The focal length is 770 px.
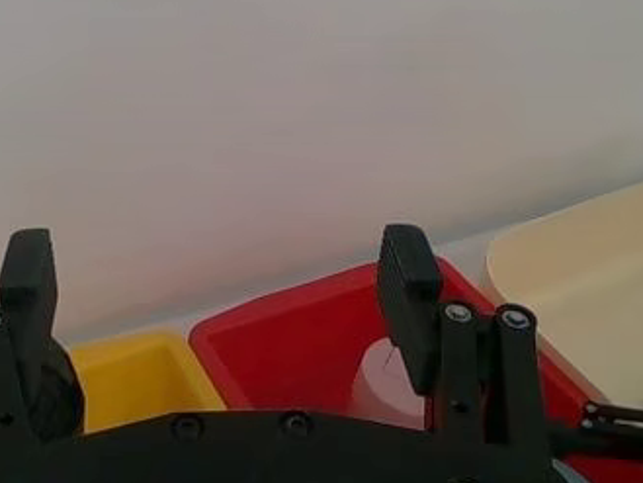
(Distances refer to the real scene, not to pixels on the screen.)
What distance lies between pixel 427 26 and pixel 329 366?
0.218m

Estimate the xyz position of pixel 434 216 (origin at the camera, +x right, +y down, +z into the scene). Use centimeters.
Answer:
(8.5, -2.1, 61.0)

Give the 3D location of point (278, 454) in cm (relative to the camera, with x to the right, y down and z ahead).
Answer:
(-0.7, 3.1, 11.5)

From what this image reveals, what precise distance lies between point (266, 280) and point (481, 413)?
398mm

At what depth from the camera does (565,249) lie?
57.9 centimetres

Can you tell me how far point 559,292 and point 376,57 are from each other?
24.0 cm

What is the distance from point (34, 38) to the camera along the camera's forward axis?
0.340 metres

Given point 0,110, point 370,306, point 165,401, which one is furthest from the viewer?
point 370,306

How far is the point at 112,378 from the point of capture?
15.74 inches

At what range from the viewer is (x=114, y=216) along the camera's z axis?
1.406 ft

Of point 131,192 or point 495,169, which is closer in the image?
point 131,192

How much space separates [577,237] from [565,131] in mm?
100

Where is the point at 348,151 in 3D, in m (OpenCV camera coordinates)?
(0.017, -0.059, 0.509)

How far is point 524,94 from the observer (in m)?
0.577

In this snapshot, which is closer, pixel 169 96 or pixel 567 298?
pixel 169 96

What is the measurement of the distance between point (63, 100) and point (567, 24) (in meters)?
0.362

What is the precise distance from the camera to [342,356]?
491 millimetres

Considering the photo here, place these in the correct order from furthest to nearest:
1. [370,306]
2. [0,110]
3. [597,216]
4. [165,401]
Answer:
[597,216] → [370,306] → [165,401] → [0,110]

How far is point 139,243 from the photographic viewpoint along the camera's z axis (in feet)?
1.478

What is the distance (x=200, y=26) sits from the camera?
38.7 centimetres

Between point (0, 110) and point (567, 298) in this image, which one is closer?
point (0, 110)

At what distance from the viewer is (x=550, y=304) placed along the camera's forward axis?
1.936ft

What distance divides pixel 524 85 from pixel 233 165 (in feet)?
0.781
